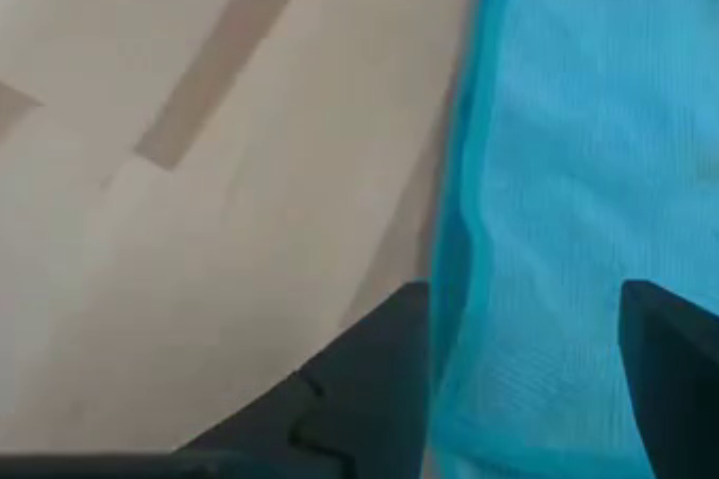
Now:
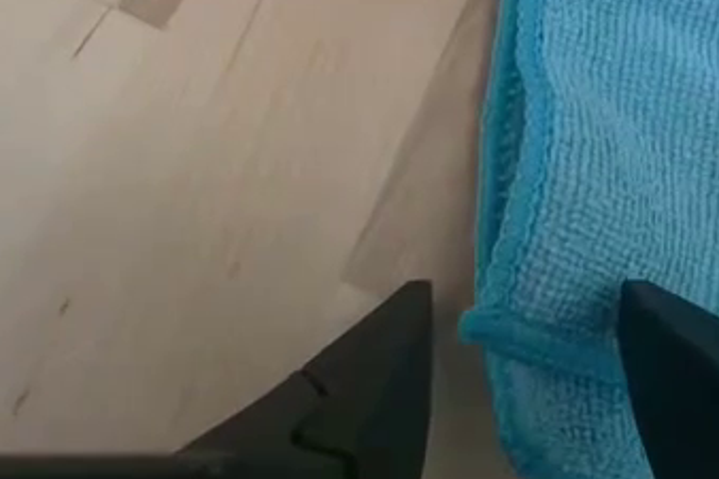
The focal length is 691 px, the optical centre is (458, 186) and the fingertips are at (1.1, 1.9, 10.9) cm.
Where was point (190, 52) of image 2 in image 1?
[195, 191]
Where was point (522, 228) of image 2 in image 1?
[469, 348]
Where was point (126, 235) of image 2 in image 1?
[134, 349]
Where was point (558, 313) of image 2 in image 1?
[495, 418]
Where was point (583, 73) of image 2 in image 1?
[511, 224]
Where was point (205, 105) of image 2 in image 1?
[204, 240]
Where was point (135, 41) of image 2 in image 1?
[148, 181]
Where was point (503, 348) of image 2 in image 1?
[451, 446]
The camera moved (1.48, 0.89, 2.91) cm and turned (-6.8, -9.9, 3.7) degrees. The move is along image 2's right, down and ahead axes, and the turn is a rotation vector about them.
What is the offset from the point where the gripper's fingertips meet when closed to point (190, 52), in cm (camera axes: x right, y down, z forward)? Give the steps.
In image 1: (195, 191)
Lens distortion: small
Corrected for the turn = (195, 191) rotated by (6.8, 9.9, -3.7) degrees = (322, 123)
Parallax in x = 322 - 190 = 132 px
Pixels from centre = 322 - 458 = -136 px
Depth = (focal length × move right - pixels from centre × move ahead) / parallax = (691 × 1.48 - (-136) × 2.91) / 132 = (1022.68 - (-395.76)) / 132 = 1418.44 / 132 = 10.7 cm
Right of the camera = (x - centre x) × depth / focal length = (190 - 458) × 10.7 / 691 = -4.1 cm
Down from the camera = (y - centre y) × depth / focal length = (52 - 186) × 10.7 / 691 = -2.1 cm
From the fingertips = (right, down, depth) - fingertips = (-4.1, -2.1, 10.7) - (1.1, 1.9, 10.9) = (-5.2, -4.0, -0.2) cm
Would closing now pinch that exact spot? no
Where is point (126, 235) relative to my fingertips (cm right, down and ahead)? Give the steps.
In image 1: (134, 349)
Lens distortion: small
Corrected for the turn = (134, 349) rotated by (6.8, 9.9, -3.7) degrees = (283, 272)
Parallax in x = 283 - 126 = 157 px
Pixels from centre = 283 - 458 = -175 px
Depth = (focal length × move right - pixels from centre × move ahead) / parallax = (691 × 1.48 - (-175) × 2.91) / 157 = (1022.68 - (-509.25)) / 157 = 1531.93 / 157 = 9.8 cm
Right of the camera = (x - centre x) × depth / focal length = (126 - 458) × 9.8 / 691 = -4.7 cm
Down from the camera = (y - centre y) × depth / focal length = (235 - 186) × 9.8 / 691 = 0.7 cm
From the fingertips = (right, down, depth) - fingertips = (-4.7, 0.7, 9.8) - (1.1, 1.9, 10.9) = (-5.8, -1.2, -1.1) cm
Would closing now pinch that exact spot? no
